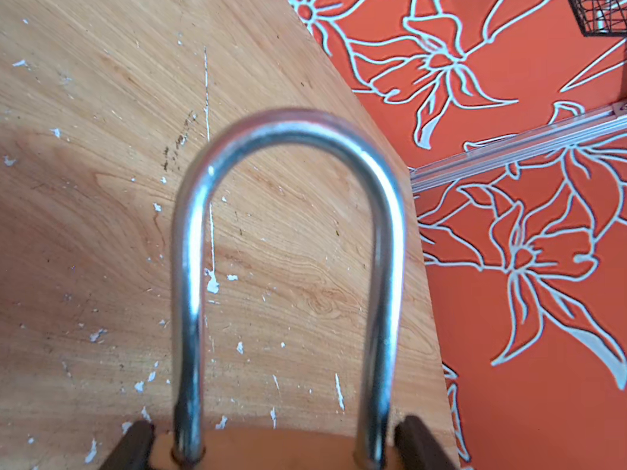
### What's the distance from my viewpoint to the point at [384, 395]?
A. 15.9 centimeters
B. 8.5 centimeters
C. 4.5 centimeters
B

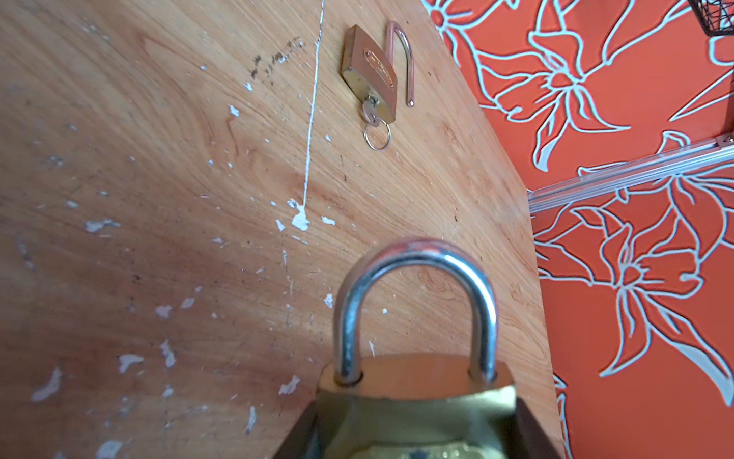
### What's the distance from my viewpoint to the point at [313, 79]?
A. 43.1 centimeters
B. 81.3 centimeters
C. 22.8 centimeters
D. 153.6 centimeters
C

